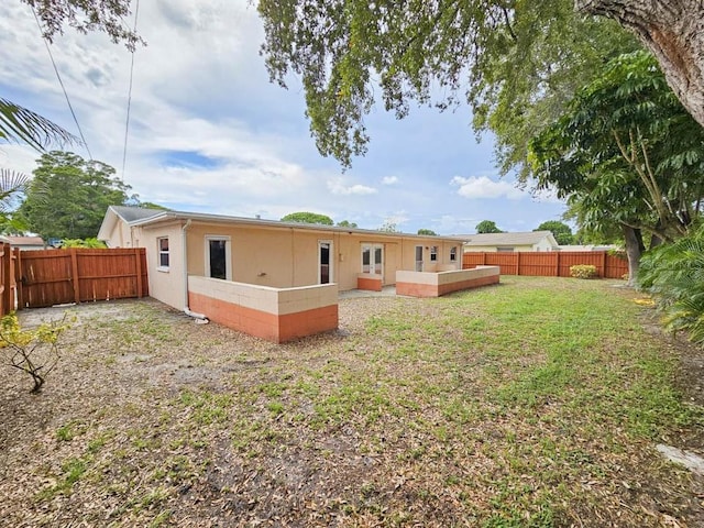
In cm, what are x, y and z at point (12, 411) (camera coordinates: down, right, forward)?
(159, -364, 324)

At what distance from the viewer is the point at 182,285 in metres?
8.04

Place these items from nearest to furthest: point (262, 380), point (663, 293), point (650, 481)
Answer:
point (650, 481) → point (262, 380) → point (663, 293)

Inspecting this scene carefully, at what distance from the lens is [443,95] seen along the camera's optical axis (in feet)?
20.4

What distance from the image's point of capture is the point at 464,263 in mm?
22531

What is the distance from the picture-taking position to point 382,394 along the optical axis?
367cm

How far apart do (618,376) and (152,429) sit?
19.1ft

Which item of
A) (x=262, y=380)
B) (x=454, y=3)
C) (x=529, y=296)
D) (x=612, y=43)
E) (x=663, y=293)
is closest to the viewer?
(x=262, y=380)

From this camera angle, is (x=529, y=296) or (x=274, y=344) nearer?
(x=274, y=344)

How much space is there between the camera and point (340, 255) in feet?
39.0

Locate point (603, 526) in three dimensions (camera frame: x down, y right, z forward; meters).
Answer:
(1.68, 1.61, 1.94)

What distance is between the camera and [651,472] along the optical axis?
2.42 meters

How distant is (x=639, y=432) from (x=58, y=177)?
3782 cm

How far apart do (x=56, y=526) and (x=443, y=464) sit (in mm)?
2686

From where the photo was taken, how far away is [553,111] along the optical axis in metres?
9.82

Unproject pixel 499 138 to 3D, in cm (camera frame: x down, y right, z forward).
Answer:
(-517, 607, 1241)

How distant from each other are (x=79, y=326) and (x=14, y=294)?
10.6ft

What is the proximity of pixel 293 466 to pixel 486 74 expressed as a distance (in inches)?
272

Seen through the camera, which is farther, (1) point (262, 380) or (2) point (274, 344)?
(2) point (274, 344)

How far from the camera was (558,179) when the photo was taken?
290 inches

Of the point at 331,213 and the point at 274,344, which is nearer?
the point at 274,344

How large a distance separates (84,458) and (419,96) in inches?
284

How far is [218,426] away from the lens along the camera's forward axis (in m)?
3.01
